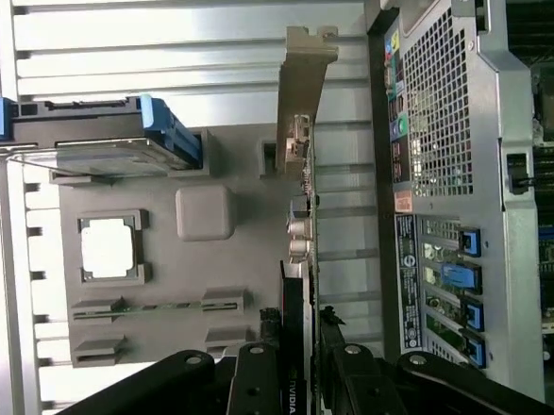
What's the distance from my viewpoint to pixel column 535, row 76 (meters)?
It's 0.328 meters away.
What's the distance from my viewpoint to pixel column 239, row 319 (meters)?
It's 0.336 meters away.
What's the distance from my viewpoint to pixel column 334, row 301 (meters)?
It's 0.347 meters away.
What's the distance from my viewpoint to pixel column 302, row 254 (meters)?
It's 0.144 meters away.
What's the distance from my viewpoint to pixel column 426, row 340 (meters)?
It's 0.322 meters away.
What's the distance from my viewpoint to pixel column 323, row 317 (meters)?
It's 0.142 meters away.
